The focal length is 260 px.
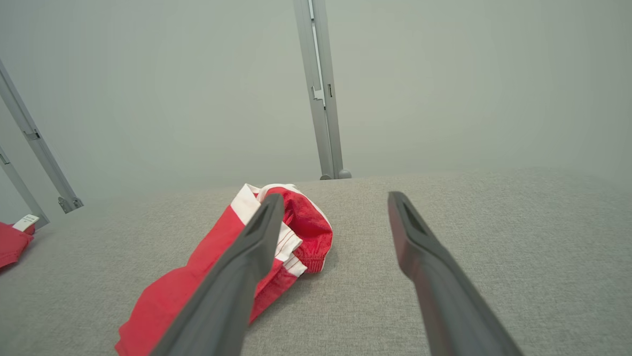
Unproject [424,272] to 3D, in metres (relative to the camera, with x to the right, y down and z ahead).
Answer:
(0.030, 0.027, 0.073)

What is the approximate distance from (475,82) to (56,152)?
1.39 meters

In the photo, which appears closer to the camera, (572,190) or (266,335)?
(266,335)

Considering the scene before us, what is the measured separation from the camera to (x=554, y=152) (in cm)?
70.9

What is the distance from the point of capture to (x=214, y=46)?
719 millimetres

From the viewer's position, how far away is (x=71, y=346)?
25.1 cm

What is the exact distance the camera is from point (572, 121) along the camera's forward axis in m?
0.67

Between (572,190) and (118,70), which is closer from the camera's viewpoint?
(572,190)

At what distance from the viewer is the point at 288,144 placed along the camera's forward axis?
0.81 metres

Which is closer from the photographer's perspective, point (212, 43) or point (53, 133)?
point (212, 43)

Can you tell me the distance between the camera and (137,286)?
1.003 feet

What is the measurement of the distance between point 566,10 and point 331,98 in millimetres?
594

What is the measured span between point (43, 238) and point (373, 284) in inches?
22.81

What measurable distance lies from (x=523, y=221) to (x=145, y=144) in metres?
1.01

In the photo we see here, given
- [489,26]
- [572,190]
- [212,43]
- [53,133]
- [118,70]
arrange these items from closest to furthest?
[572,190]
[489,26]
[212,43]
[118,70]
[53,133]

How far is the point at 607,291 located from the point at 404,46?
2.058ft

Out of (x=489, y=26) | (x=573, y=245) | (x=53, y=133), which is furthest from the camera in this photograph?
(x=53, y=133)

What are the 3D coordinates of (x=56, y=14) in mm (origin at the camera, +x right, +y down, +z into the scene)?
(-744, -468, 736)

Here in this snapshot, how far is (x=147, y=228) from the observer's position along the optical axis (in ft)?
1.39

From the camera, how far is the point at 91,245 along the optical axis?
0.41 metres

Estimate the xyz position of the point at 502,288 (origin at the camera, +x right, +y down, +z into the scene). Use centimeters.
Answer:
(17.1, 10.2, 23.1)

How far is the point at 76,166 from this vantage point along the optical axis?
0.96 metres

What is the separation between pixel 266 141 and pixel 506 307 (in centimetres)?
71.4
